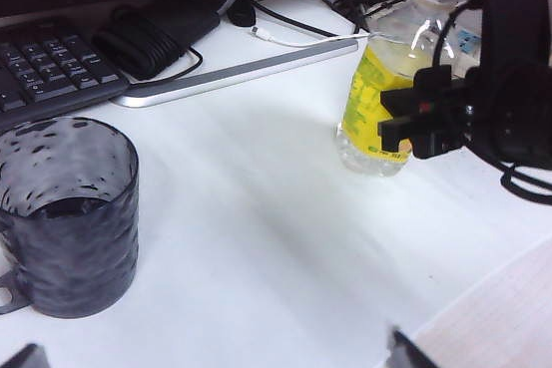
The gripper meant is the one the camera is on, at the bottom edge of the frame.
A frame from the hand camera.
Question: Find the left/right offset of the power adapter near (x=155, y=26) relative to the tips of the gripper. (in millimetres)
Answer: Left: 101 mm

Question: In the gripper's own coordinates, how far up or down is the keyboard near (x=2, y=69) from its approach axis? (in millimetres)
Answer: Down: 34 mm

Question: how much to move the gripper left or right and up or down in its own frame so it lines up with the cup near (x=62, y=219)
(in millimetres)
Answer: Left: 82 mm, down: 42 mm

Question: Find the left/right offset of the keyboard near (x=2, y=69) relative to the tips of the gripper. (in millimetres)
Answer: Left: 214 mm

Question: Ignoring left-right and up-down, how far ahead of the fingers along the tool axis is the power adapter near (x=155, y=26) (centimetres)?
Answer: Approx. 41.1 cm

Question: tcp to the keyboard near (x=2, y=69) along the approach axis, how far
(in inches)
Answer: Approx. 12.5 in

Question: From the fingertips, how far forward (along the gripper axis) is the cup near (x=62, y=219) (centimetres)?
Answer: Approx. 10.7 cm

